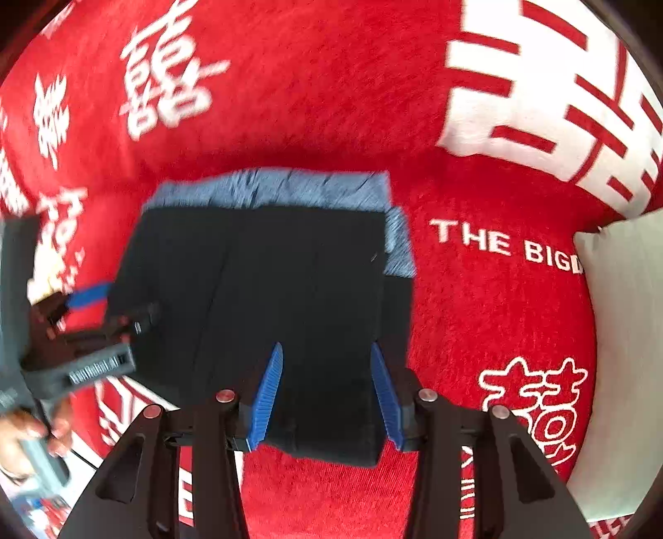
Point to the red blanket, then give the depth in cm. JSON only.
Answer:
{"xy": [476, 311], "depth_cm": 21.0}

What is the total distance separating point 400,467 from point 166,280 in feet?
0.845

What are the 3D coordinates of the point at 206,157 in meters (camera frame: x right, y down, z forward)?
(-0.147, -0.154, 0.262)

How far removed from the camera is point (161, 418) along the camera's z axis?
62mm

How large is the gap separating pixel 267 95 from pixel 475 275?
0.837 feet

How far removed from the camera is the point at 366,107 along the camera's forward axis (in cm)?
17.2

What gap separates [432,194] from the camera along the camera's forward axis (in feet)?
0.817

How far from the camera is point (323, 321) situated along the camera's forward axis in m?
0.157

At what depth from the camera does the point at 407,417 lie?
6.8cm

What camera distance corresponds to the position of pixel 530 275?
213 mm

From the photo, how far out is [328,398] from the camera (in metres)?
0.137

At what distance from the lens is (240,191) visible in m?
0.197

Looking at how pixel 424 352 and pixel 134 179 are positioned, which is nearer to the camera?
pixel 424 352

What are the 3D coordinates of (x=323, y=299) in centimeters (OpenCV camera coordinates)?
(-0.2, 1.0, 16.2)

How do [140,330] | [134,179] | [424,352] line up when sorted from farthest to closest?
[134,179]
[424,352]
[140,330]

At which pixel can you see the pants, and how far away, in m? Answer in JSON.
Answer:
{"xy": [264, 282], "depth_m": 0.171}

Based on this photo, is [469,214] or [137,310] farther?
[469,214]

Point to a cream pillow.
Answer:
(621,353)

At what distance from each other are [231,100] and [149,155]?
16.7 cm

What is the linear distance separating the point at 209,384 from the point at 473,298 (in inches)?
9.24
